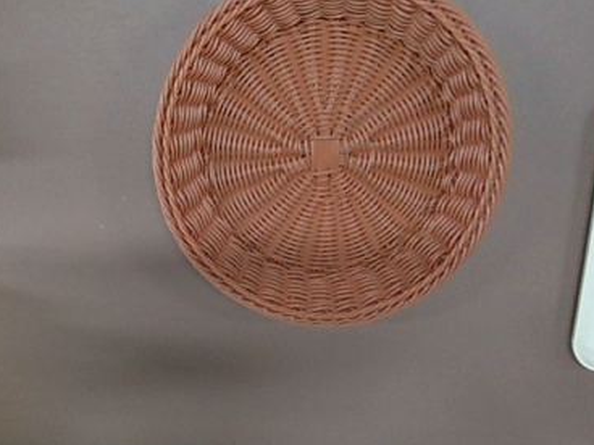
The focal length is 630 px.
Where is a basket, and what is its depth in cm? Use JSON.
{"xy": [333, 145], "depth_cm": 55.7}
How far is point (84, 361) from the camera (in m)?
0.65
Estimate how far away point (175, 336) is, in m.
0.64
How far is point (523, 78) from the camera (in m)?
0.54
